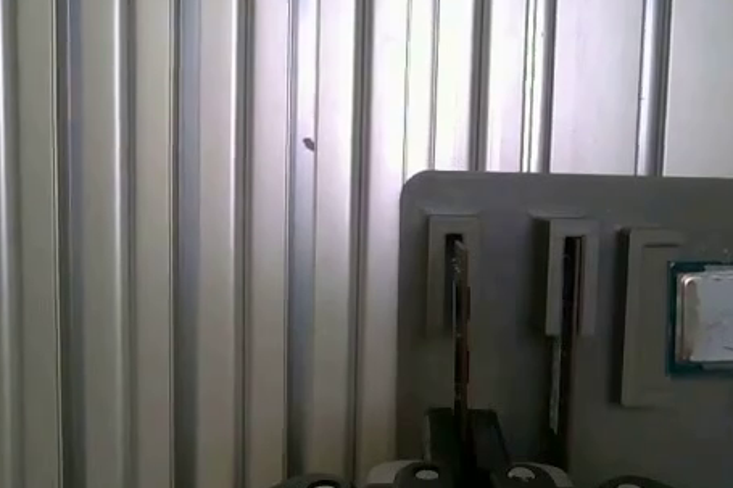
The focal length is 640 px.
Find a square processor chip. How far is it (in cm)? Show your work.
Location: (722, 329)
Edges: (724, 263), (724, 371)
Apparent size = 371 − 263 = 108 px
Actual size ≈ 3.5 cm
Distance from the camera = focal length × actual size / apparent size = 640 × 3.5 / 108 = 20.7 cm
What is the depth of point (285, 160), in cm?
21.4
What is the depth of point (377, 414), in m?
0.221
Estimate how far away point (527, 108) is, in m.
0.214
